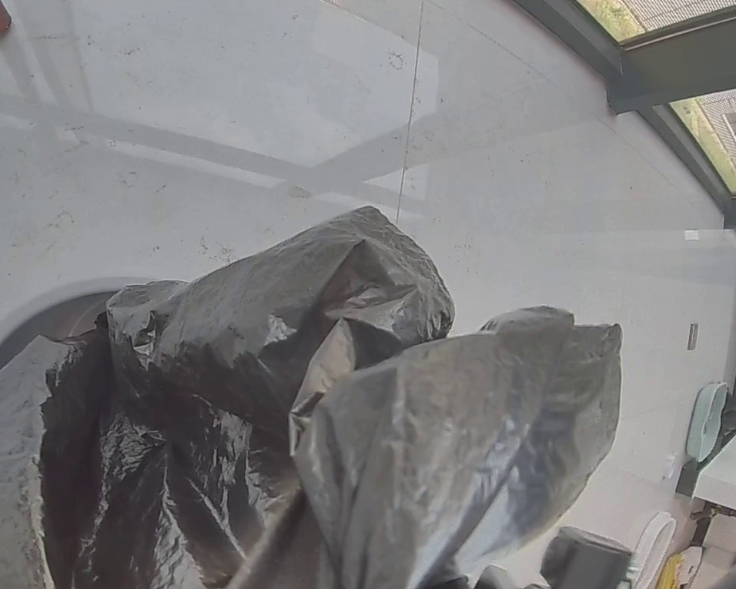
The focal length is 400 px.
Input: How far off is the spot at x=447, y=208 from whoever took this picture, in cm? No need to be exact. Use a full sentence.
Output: The photo places the spot at x=447, y=208 at a depth of 67 centimetres.
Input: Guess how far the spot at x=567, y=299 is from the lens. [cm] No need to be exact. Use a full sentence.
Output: The photo places the spot at x=567, y=299 at a depth of 88 centimetres.
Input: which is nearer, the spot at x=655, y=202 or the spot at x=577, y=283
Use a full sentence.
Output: Of the spot at x=577, y=283 and the spot at x=655, y=202, the one nearer the lens is the spot at x=577, y=283.
